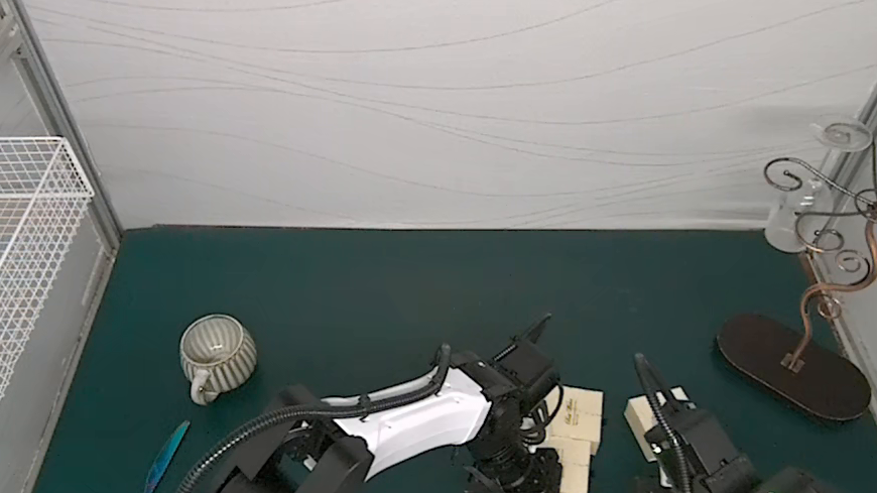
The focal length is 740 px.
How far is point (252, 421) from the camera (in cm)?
48.2
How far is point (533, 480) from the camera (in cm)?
82.1
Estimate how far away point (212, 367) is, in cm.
97.8
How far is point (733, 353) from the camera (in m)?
1.067
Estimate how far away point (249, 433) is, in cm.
47.8
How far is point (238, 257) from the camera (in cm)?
122.2
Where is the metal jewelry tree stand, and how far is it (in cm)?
(855, 213), 82.4 cm
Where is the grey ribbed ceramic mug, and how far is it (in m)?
(218, 348), 1.074 m
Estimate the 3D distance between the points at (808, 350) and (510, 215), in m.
0.498
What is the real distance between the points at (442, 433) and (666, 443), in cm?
20.0
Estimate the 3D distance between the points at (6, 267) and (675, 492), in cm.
64.2
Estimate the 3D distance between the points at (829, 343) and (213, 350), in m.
0.915
